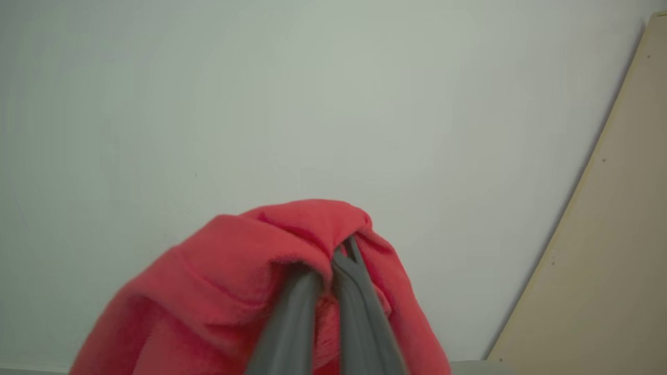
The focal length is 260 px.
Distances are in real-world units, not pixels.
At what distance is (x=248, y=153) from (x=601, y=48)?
2.999 feet

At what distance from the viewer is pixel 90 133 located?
451 mm

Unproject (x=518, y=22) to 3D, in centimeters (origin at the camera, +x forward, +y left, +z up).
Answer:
(67.1, -51.7, 51.7)

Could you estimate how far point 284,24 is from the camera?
50.8 cm

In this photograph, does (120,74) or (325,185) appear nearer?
(120,74)

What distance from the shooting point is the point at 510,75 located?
720 mm

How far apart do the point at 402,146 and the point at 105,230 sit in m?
0.700

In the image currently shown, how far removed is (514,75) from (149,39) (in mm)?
901

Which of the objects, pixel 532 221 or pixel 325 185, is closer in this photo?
pixel 325 185

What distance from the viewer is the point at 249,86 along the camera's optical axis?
521mm

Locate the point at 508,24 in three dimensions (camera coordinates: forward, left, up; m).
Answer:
(0.670, -0.487, 0.508)

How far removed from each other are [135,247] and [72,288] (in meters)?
0.154

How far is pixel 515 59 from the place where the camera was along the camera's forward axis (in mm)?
713

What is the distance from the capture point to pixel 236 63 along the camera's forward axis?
0.501m

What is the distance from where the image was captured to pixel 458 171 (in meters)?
0.762

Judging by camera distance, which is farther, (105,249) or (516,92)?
(516,92)

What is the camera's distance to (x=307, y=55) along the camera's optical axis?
541 millimetres

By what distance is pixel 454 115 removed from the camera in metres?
0.706

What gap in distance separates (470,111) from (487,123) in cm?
8.0

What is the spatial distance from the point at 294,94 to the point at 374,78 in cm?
19.8

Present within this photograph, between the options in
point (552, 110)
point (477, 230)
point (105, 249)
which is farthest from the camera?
point (477, 230)

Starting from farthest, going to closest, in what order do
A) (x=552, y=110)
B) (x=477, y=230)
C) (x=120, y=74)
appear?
(x=477, y=230) > (x=552, y=110) > (x=120, y=74)

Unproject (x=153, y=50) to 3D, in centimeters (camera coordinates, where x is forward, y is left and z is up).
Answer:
(45.1, 32.7, 28.9)
